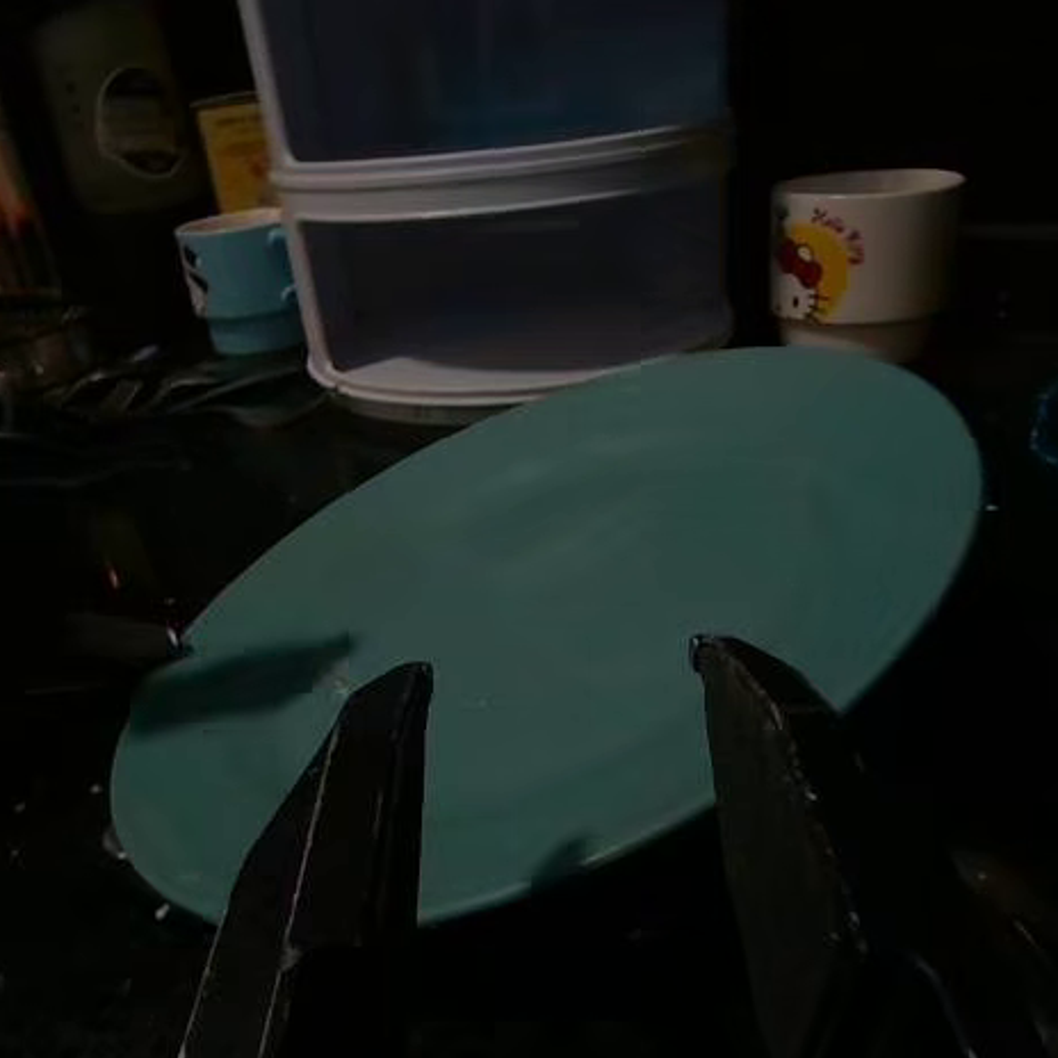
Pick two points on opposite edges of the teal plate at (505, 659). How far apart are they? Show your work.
Real size ≈ 20.0 cm
Endpoints: (125, 850), (966, 430)
Size in pixels = √((966 − 125)² + (850 − 430)²) = 940 px
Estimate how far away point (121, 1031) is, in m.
0.171
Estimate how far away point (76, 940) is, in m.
0.193
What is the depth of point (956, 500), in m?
0.177
